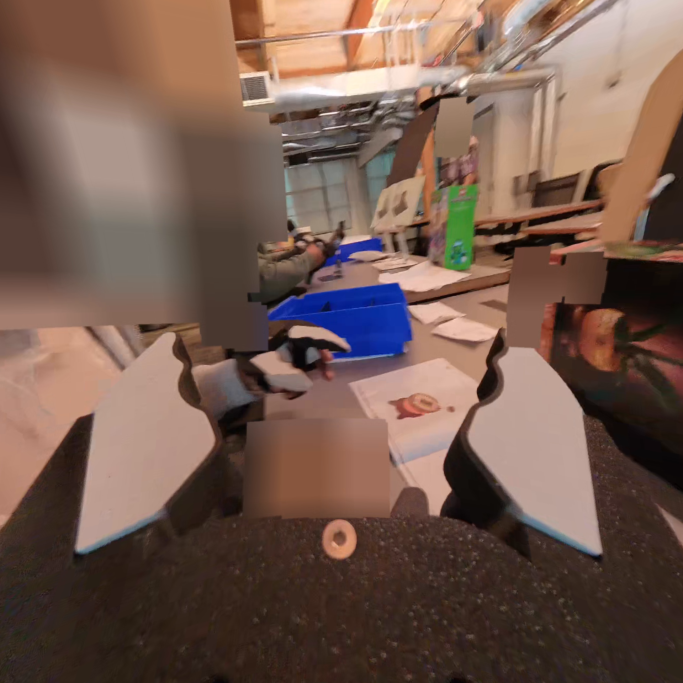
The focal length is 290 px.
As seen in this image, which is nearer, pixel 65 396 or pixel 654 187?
pixel 65 396

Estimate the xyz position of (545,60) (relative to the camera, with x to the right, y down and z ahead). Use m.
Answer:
(3.171, -4.358, 4.447)

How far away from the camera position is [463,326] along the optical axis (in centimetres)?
62.3

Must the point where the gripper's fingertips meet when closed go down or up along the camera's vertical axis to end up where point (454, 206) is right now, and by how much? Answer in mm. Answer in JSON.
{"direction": "up", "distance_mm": 420}

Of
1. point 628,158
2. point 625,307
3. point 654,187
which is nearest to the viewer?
point 625,307

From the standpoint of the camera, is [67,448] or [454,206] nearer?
[67,448]

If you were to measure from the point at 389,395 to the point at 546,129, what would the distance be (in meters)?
6.316

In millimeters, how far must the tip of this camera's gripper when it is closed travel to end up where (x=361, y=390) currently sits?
341

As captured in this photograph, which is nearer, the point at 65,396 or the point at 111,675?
the point at 111,675

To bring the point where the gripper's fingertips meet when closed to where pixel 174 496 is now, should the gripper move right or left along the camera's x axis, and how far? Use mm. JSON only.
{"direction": "left", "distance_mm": 33}

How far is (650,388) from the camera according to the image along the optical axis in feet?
0.818

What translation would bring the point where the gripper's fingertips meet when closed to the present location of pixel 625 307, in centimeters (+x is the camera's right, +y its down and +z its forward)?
(25.5, -2.0, 11.2)

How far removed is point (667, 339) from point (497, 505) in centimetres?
28.8

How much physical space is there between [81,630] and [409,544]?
2.01 inches

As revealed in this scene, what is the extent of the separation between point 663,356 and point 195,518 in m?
0.344

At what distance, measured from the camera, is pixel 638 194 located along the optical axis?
0.343 meters

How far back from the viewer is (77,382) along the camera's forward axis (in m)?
0.235

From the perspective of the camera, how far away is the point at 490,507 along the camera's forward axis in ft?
0.201

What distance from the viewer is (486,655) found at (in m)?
0.038

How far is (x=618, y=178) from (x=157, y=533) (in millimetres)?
555

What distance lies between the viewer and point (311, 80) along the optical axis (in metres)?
3.933

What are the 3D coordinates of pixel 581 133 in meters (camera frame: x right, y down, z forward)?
(3.486, -3.021, 4.157)

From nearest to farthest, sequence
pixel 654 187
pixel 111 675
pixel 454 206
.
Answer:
pixel 111 675 → pixel 654 187 → pixel 454 206

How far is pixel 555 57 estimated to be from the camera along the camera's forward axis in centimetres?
432.5

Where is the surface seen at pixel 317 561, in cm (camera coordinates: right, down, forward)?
(-0.4, 3.6, 4.7)

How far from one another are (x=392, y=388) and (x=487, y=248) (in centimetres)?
334.4

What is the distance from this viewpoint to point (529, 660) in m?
0.038
